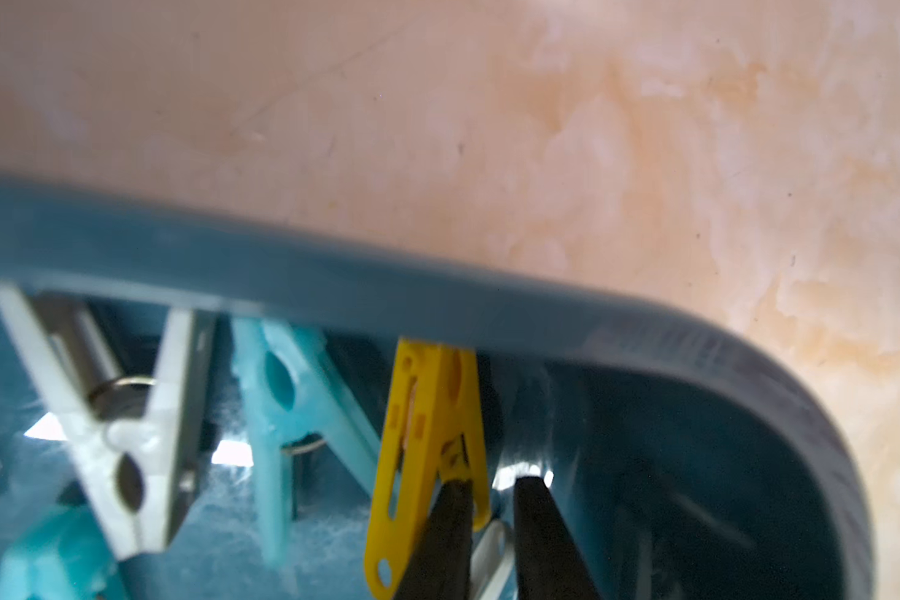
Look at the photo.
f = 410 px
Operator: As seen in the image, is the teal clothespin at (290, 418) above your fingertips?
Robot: yes
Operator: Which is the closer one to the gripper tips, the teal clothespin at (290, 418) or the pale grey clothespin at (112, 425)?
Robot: teal clothespin
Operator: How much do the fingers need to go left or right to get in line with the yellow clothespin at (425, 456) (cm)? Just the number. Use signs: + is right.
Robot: -1
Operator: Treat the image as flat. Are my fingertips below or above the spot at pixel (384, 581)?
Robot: above
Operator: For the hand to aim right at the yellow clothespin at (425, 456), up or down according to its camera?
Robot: up
